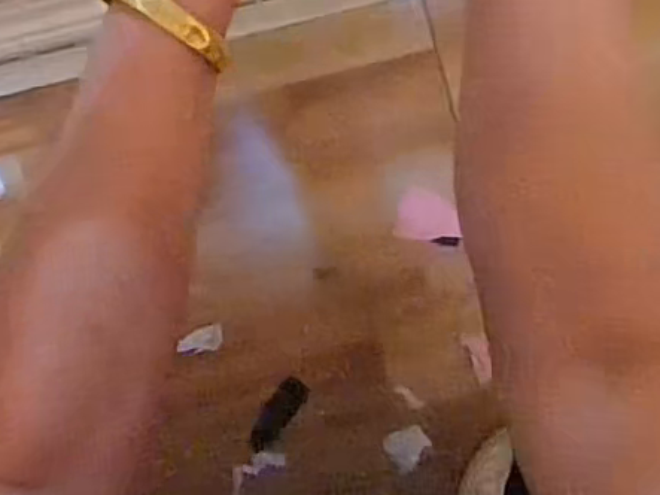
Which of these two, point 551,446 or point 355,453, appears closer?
point 551,446

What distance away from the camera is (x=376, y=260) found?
0.72 metres

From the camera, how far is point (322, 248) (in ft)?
2.34

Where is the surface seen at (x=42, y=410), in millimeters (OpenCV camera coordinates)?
(-111, 63, 322)

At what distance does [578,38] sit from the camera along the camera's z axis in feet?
1.03

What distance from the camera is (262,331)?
2.329ft

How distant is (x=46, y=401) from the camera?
1.058ft

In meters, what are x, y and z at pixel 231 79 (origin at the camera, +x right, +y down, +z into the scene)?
(-0.090, -0.153, 0.761)

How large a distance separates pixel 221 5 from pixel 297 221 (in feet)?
1.27

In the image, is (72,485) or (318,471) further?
(318,471)

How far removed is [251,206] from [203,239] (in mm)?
48

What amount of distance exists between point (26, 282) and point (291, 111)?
39.3 cm

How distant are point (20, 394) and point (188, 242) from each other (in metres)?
0.09

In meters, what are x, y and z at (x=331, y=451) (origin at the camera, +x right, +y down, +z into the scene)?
(0.001, 0.176, 0.726)

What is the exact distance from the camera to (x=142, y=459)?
34.3 centimetres

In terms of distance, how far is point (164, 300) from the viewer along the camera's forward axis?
0.35 metres

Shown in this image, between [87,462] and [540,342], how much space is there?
18.9 cm

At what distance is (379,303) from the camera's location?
2.378 feet

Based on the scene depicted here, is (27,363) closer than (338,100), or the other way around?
(27,363)

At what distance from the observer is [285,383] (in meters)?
0.72

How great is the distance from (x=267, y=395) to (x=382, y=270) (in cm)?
14.6
